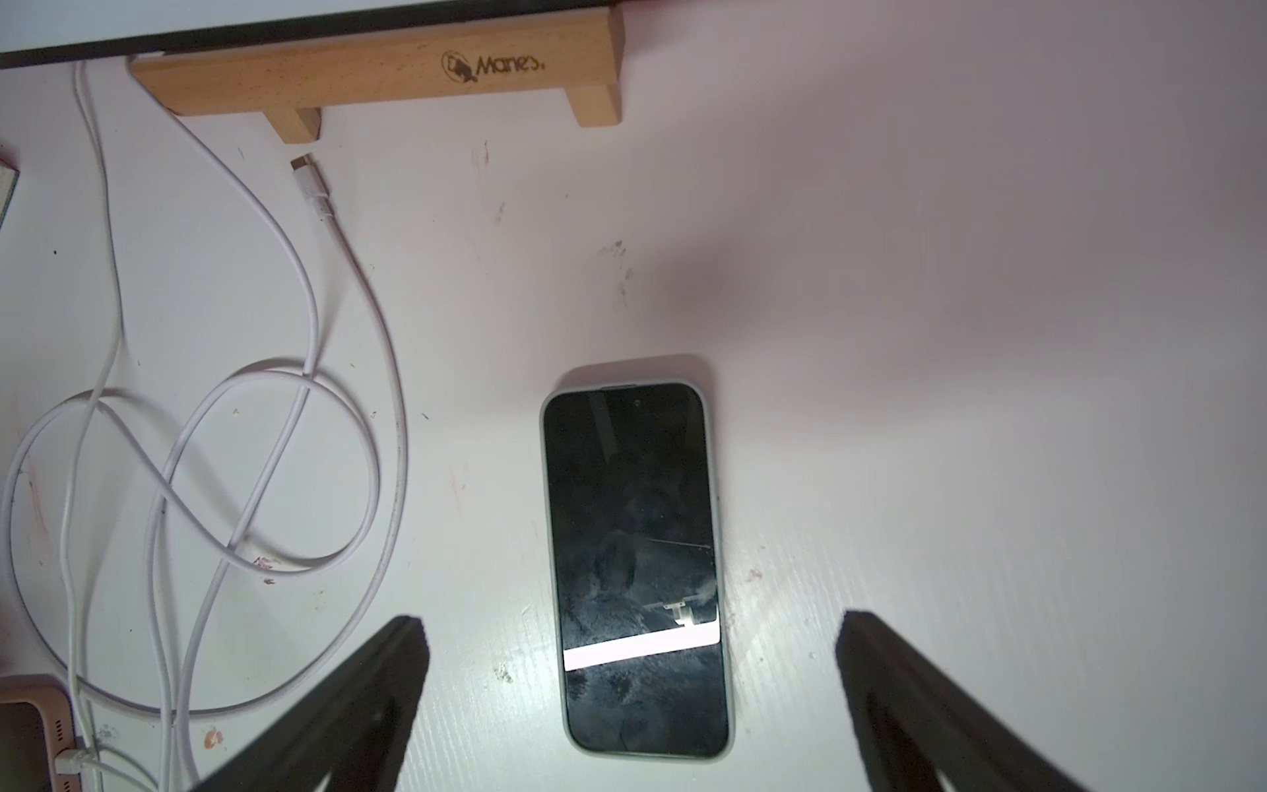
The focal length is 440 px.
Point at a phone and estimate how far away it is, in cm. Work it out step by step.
Pixel: (622, 435)
Edges: (554, 579), (719, 566)
Size in the image = √((719 - 554)² + (579 - 566)²) = 166 px
Physical size ≈ 7.2 cm
Distance = focal length × physical size / size in the image = 440 × 7.2 / 166 = 19.1 cm
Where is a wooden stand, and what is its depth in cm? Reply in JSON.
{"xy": [565, 47], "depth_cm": 14.7}
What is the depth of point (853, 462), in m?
0.18
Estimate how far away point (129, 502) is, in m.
0.25
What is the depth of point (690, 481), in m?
0.19
